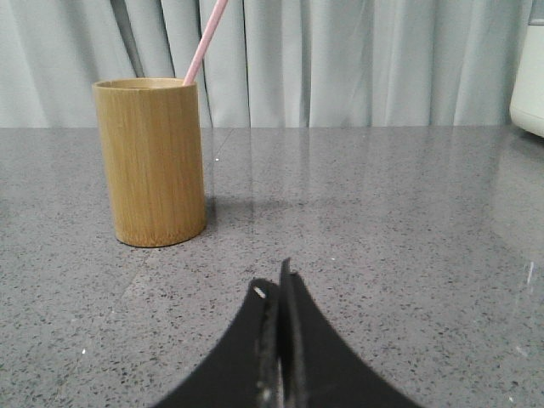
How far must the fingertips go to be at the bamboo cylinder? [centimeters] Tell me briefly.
The gap from the gripper tips to the bamboo cylinder is around 23.4 cm.
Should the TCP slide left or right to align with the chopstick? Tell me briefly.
With respect to the fingers, the chopstick is located on the left.
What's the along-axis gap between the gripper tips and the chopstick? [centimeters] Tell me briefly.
Along the gripper's pointing direction, the chopstick lies ahead of the fingertips by 25.1 cm.
